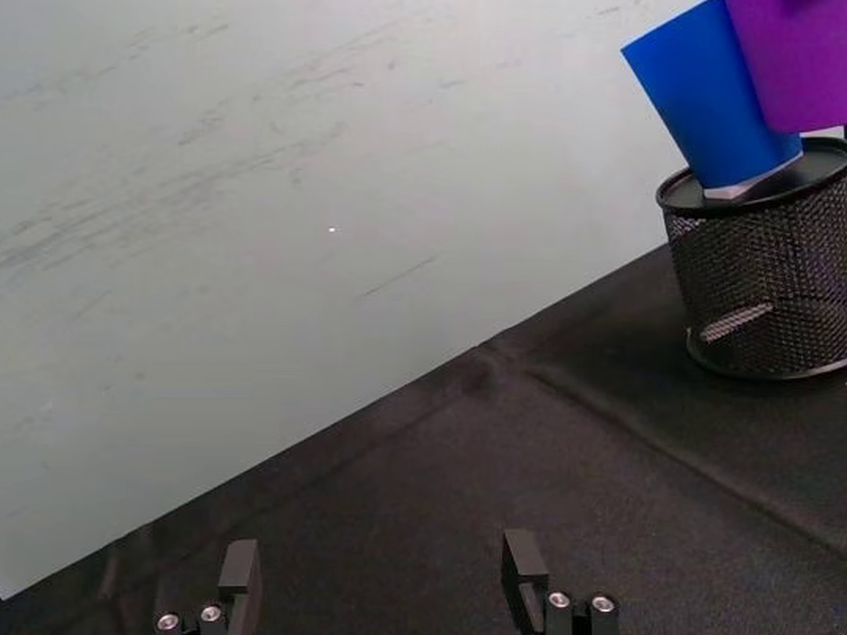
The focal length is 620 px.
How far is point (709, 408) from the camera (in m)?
0.32
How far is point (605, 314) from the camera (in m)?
0.43
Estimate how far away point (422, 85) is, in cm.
69.1
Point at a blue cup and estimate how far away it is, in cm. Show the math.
Location: (709, 95)
Opposite edges: (670, 21), (760, 182)
Apparent size = sqrt((760 - 670)^2 + (182 - 21)^2) = 184 px
Real size: about 8.5 cm
Distance from the camera = focal length * real size / apparent size = 620 * 8.5 / 184 = 28.6 cm
